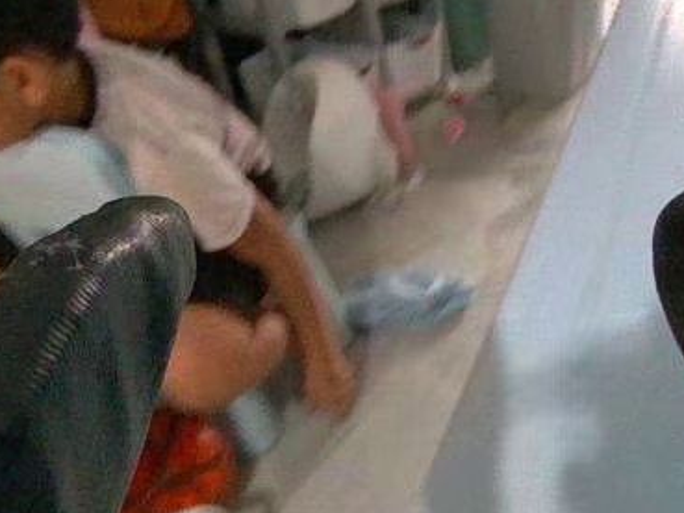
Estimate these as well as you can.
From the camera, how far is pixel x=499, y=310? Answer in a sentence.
Its depth is about 271 millimeters.
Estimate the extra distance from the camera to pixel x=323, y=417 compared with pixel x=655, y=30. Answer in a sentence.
The gap is 706 millimeters.
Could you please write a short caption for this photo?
Someone crouching and reaching downward
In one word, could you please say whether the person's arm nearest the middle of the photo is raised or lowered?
Lowered
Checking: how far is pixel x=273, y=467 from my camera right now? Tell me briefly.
Close to 1095 millimeters.
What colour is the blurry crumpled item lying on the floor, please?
Greyish blue
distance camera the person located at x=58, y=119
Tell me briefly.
Maybe 786 millimeters.
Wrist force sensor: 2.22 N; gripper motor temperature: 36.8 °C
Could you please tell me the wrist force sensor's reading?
2.22 N
